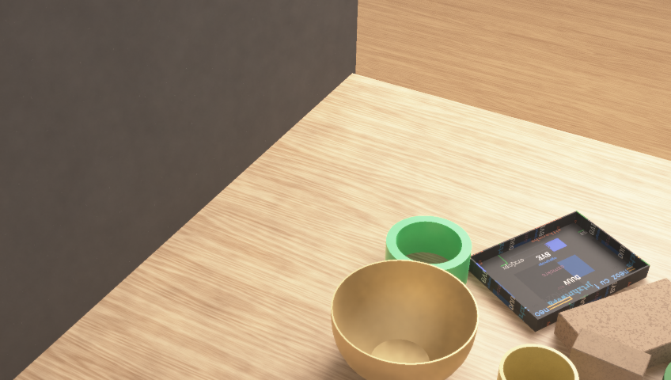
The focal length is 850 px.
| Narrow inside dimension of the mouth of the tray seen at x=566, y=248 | 4.6 inches |
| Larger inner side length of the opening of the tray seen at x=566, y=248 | 6.7 inches |
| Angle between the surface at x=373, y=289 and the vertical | 17 deg |
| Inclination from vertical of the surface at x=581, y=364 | 0 deg |
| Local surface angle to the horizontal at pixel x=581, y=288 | 0 deg |
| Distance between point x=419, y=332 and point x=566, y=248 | 9.6 inches |
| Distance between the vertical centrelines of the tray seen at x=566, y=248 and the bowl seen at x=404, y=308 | 9.5 inches |
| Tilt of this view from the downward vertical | 53 deg |
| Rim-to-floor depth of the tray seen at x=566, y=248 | 0.7 inches |
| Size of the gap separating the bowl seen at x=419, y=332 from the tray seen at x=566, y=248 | 3.5 inches |
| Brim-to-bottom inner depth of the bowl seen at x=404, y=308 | 3.0 inches |
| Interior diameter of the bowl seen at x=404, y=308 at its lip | 5.7 inches |
